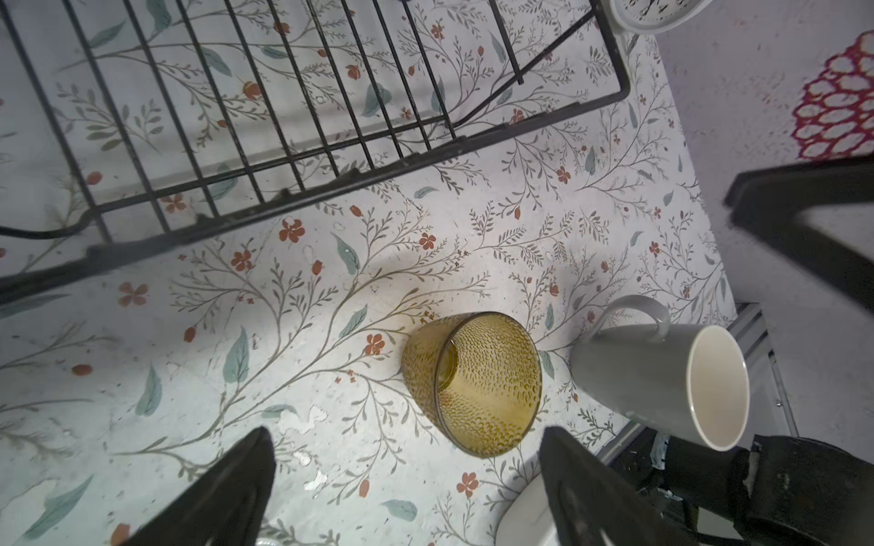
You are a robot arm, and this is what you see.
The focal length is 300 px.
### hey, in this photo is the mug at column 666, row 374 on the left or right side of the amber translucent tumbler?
right

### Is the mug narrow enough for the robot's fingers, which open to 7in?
yes

